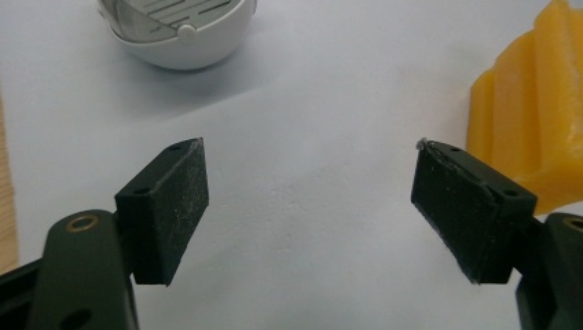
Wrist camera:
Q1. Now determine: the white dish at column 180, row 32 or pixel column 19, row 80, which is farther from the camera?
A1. pixel column 19, row 80

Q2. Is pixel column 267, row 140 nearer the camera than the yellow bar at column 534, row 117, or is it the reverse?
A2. yellow bar at column 534, row 117

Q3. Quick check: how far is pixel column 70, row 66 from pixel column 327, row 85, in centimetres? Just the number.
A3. 17.2

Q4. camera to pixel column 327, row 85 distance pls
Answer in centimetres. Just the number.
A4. 20.7

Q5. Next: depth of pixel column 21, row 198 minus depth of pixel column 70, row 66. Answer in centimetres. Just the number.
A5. -4.3

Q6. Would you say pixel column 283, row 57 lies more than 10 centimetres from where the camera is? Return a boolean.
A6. True

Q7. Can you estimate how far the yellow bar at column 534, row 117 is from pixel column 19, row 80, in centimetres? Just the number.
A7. 29.2

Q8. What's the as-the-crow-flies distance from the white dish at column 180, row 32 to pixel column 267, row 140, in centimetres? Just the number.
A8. 7.4

